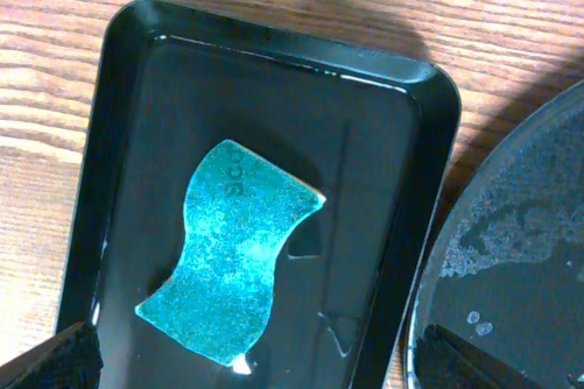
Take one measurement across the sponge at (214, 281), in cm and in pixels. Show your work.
Actual span: about 11.5 cm
Edge pixels: (184, 346), (270, 163)
Apparent span = sqrt((270 - 184)^2 + (346 - 163)^2) = 202 px
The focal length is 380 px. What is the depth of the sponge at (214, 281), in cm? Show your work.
Distance from the camera = focal length * actual span / apparent span = 380 * 11.5 / 202 = 21.6 cm
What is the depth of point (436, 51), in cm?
22.8
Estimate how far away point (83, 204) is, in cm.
20.6
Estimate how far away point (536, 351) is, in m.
0.246
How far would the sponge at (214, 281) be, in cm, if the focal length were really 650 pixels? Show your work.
Distance from the camera = focal length * actual span / apparent span = 650 * 11.5 / 202 = 37.0 cm
